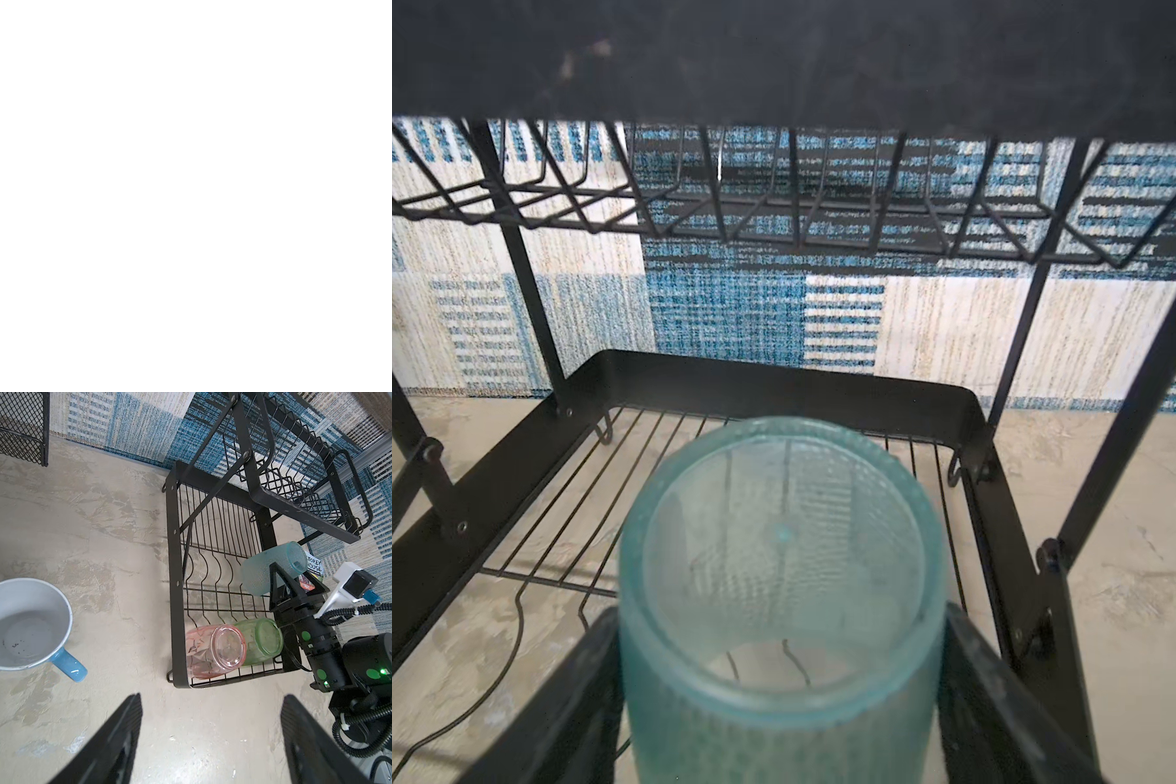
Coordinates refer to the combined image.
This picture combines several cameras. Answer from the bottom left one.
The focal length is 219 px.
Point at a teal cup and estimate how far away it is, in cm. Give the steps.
Location: (263, 568)
Edge pixels: (242, 583), (304, 552)
Span in the image = √((304 - 242)² + (583 - 552)²) = 69 px
Real span ≈ 13.6 cm
Distance from the camera = focal length × real span / span in the image = 219 × 13.6 / 69 = 43.2 cm
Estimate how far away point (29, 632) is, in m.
0.285
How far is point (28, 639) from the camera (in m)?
0.282
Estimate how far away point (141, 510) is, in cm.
44.8
